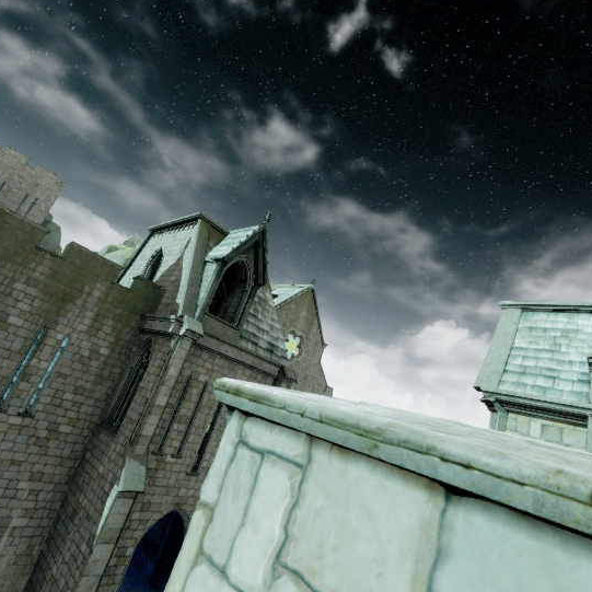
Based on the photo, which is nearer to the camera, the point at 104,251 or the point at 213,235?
the point at 213,235

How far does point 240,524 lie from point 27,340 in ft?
58.7

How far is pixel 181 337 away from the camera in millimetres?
15823

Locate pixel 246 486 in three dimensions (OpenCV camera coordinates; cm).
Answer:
(-16, 62, 113)

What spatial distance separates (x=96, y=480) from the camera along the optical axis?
48.0 feet

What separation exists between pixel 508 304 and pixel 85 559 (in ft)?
62.9

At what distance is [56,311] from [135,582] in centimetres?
1475

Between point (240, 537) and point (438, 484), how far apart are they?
65 cm

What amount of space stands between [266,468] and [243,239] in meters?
17.7

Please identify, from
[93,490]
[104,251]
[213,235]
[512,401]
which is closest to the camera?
[512,401]

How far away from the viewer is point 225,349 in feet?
58.1

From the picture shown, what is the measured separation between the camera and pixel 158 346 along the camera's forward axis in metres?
16.4

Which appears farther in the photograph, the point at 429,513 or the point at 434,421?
the point at 434,421

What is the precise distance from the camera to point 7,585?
14121mm

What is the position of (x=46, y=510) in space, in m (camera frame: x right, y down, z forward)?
(-10.46, 9.07, 15.26)

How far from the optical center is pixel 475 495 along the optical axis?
701 millimetres

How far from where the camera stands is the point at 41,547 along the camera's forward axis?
49.2 ft

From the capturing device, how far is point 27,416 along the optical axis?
595 inches

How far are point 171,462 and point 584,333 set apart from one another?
17.8 meters

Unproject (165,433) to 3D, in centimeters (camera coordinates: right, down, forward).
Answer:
(-577, 619, 1592)

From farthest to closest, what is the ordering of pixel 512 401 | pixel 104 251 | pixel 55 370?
pixel 104 251 → pixel 55 370 → pixel 512 401

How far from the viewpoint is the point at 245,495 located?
112cm

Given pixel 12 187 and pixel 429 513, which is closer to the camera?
pixel 429 513
